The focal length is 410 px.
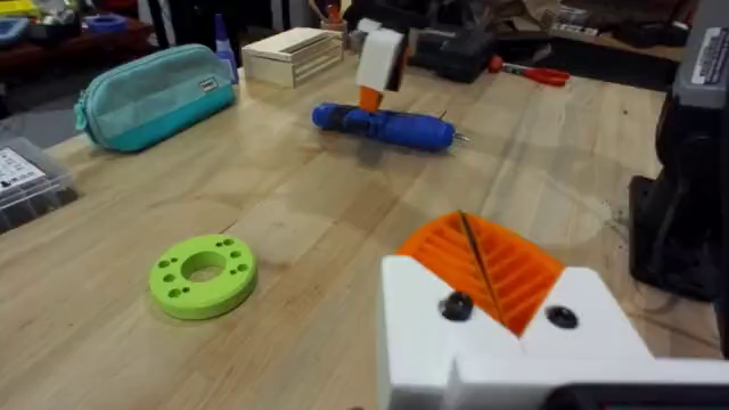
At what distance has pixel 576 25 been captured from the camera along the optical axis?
1.213 m

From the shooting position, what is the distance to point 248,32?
10.996ft

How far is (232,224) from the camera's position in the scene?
44.3 cm

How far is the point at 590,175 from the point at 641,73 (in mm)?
586

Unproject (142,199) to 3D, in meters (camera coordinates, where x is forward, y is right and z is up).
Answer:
(0.471, -0.248, 0.011)

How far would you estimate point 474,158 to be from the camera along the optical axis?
1.874 feet

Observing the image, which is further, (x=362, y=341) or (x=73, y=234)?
(x=73, y=234)

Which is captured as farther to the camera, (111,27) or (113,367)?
(111,27)

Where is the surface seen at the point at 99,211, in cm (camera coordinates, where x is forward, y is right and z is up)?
(45.2, -28.5, -0.2)

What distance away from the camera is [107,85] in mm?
515

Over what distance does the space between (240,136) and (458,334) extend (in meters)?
0.552

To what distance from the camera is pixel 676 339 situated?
344mm

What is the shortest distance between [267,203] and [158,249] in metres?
0.122

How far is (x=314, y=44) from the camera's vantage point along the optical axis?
807 millimetres

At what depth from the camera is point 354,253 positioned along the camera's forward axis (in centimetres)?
41.3

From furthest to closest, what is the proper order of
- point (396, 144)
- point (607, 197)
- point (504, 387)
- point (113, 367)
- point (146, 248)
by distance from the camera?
point (396, 144) → point (607, 197) → point (146, 248) → point (113, 367) → point (504, 387)

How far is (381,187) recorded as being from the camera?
1.663 ft

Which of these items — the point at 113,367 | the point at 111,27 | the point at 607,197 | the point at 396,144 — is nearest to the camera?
the point at 113,367

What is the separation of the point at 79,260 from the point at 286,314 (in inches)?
8.36

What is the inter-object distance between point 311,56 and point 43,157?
0.481 metres

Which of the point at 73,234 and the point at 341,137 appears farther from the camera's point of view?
the point at 341,137

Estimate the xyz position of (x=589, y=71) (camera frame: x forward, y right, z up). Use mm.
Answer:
(947, 521, 315)

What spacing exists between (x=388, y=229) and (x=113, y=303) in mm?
264
